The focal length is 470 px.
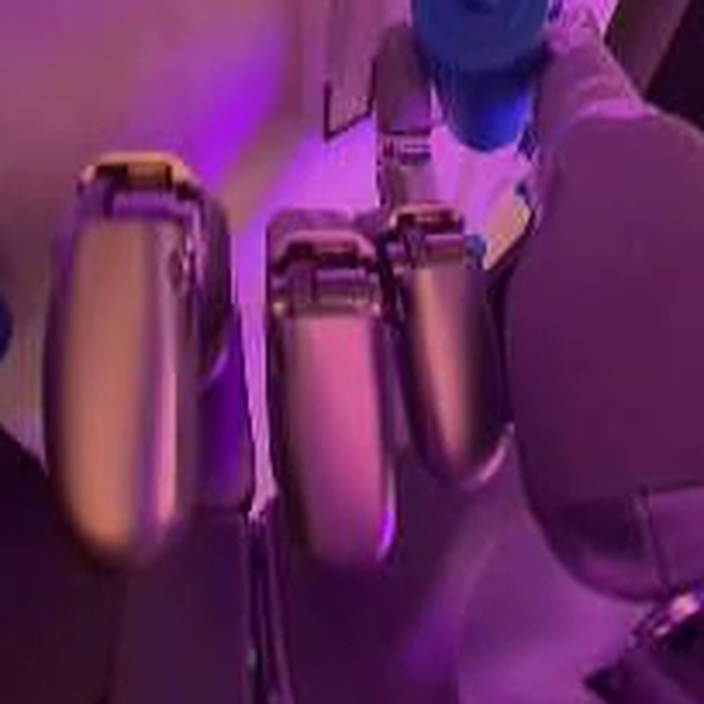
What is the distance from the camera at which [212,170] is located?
124mm

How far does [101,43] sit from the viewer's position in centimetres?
8.2

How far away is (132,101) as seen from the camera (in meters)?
0.095

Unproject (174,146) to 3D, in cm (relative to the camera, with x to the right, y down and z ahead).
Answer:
(-4.6, -3.7, 11.1)

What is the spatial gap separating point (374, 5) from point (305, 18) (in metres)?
0.018

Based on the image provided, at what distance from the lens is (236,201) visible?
0.454 feet

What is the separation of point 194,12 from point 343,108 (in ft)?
0.159

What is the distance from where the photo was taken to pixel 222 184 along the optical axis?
5.12 inches

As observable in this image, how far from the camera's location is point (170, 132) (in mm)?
107

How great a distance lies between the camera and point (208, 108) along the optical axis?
110mm

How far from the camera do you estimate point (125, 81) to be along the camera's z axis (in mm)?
91

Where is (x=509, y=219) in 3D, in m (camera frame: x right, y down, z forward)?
(0.133, -0.089, 0.373)

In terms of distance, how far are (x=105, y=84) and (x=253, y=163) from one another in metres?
0.051

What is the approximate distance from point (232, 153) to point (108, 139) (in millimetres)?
37

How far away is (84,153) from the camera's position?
3.80 inches

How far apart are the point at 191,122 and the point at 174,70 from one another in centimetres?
1.4

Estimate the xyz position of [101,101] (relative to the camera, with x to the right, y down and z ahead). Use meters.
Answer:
(-0.057, -0.038, 0.091)
